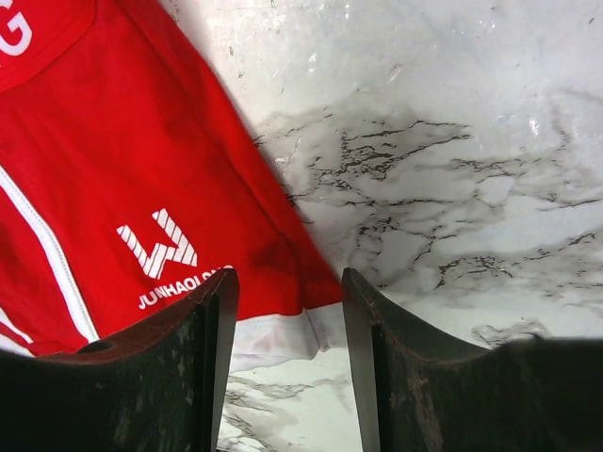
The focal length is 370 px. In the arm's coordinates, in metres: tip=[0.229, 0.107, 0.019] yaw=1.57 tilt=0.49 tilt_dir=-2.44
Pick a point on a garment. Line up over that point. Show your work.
Garment: at (138, 190)
Spot straight below the gripper: (291, 274)
Error right in the image ≈ -0.067 m
Error up in the image ≈ 0.029 m
Image right, in the arm's axes = (cos(yaw), sin(yaw)) = (cos(1.57), sin(1.57)) = (0.001, 1.000)
Image up, in the arm's axes = (-sin(yaw), cos(yaw)) = (-1.000, 0.001)
Move = error right × image right + error up × image up = -0.067 × (0.001, 1.000) + 0.029 × (-1.000, 0.001) = (-0.029, -0.067) m
Goal = tip + move = (0.229, 0.107) + (-0.029, -0.067) = (0.200, 0.040) m
Length of the move = √((-0.029)² + (-0.067)²) = 0.073 m
Lined up before moving (within 0.02 m)? 0.073 ≥ 0.02, so no
